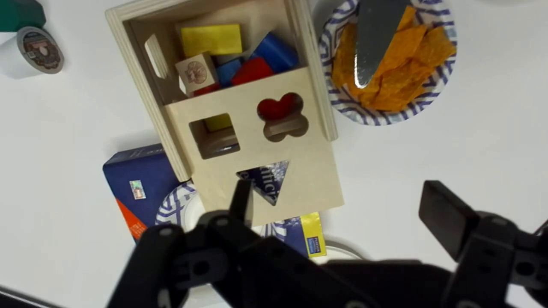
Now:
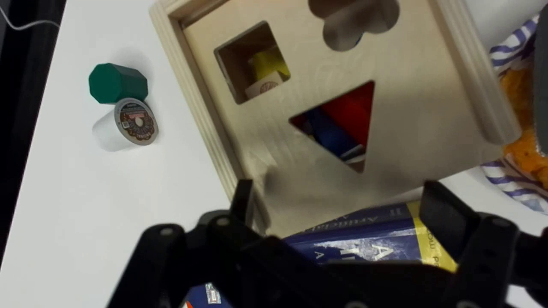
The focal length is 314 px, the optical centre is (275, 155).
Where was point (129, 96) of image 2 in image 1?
[28, 25]
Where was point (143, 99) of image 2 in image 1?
[42, 26]
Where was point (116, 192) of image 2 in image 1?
[27, 117]
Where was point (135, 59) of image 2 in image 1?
out of view
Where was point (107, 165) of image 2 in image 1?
[12, 91]
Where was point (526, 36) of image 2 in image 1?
[354, 3]
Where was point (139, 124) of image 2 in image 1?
[44, 53]
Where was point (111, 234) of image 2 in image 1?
[29, 155]
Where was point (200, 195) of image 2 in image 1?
[115, 117]
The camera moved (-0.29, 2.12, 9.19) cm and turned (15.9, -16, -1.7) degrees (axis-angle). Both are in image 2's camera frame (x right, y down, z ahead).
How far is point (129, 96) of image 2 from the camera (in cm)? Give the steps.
In image 1: (28, 25)
Lens distortion: small
Without the rotation = (28, 25) rotated by (-15.9, 16, 1.7) degrees = (159, 126)
Parallax in x = 159 - 129 = 30 px
Pixels from centre = 159 - 275 = -116 px
Depth = (focal length * move right - pixels from centre * move ahead) / parallax = (314 * (-0.29) - (-116) * 9.19) / 30 = (-91.06 - (-1066.04)) / 30 = 974.98 / 30 = 32.5 cm
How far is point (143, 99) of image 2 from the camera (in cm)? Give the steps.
In image 1: (42, 26)
Lens distortion: small
Without the rotation = (42, 26) rotated by (-15.9, 16, 1.7) degrees = (169, 126)
Parallax in y = 126 - 99 = 27 px
Pixels from centre = 126 - 155 = -29 px
Depth = (focal length * move down - pixels from centre * move ahead) / parallax = (314 * 2.12 - (-29) * 9.19) / 27 = (665.68 - (-266.51)) / 27 = 932.19 / 27 = 34.5 cm
